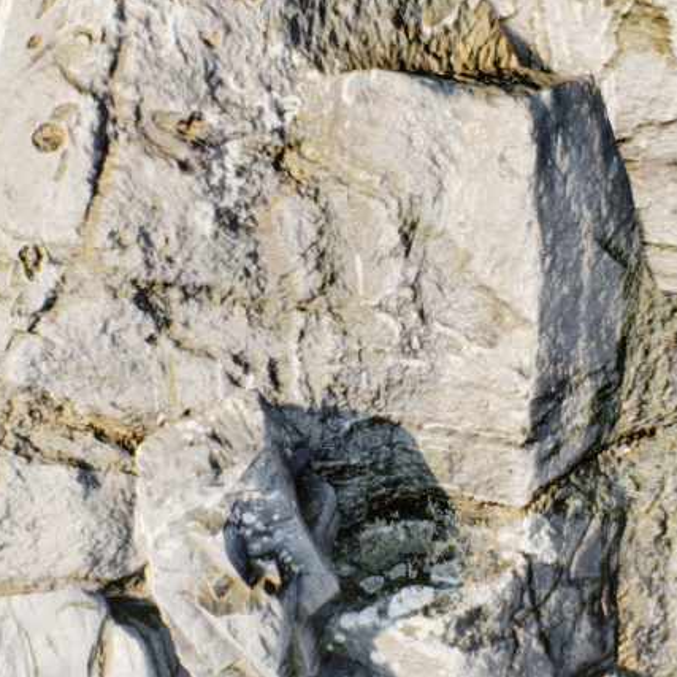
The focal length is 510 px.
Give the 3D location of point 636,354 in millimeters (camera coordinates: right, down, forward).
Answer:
(4154, 182, 7030)

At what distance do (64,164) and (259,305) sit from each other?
2804 mm

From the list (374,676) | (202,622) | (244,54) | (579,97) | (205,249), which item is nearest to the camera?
(579,97)

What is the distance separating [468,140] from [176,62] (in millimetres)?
3365

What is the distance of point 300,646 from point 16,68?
8198 millimetres

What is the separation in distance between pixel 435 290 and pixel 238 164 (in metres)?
2.81

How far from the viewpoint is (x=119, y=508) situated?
24.6ft

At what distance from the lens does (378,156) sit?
18.4 ft

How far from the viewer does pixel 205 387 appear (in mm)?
6812

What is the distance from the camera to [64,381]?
675 centimetres

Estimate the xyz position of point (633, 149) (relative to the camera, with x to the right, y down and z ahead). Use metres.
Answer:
(3.34, -2.16, 5.52)

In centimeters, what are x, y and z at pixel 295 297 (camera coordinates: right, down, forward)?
(-54, -56, 646)

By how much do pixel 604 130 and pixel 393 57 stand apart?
250cm

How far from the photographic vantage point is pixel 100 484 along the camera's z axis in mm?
7387

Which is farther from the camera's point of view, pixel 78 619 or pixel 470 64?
pixel 78 619

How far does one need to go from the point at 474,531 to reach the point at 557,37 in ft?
21.2

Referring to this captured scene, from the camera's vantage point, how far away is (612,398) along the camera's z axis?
717 cm

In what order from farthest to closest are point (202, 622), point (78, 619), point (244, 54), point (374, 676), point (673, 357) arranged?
point (374, 676), point (78, 619), point (673, 357), point (202, 622), point (244, 54)

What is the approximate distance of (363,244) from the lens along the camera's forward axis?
6.11 m

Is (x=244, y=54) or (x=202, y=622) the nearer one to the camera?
(x=244, y=54)

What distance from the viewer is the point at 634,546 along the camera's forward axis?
8527 mm

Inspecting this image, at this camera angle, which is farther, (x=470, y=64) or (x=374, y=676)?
(x=374, y=676)

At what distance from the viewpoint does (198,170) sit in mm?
5911
